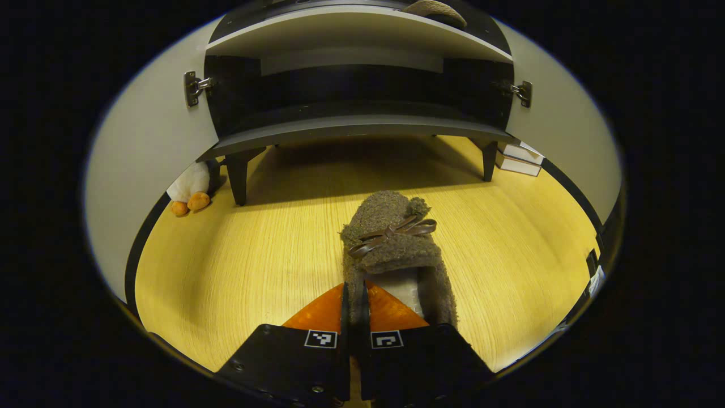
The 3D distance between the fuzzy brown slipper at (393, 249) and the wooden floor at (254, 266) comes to 6.5 inches.
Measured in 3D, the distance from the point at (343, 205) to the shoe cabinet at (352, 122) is 5.0 inches.
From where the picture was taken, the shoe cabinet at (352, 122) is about 7.4 inches away.
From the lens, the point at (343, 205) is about 9.8 inches away.
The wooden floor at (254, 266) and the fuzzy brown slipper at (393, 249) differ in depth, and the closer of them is the fuzzy brown slipper.
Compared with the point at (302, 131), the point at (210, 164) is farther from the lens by 3.7 inches.
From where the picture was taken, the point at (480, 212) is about 9.1 inches away.
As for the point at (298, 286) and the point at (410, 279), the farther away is the point at (298, 286).
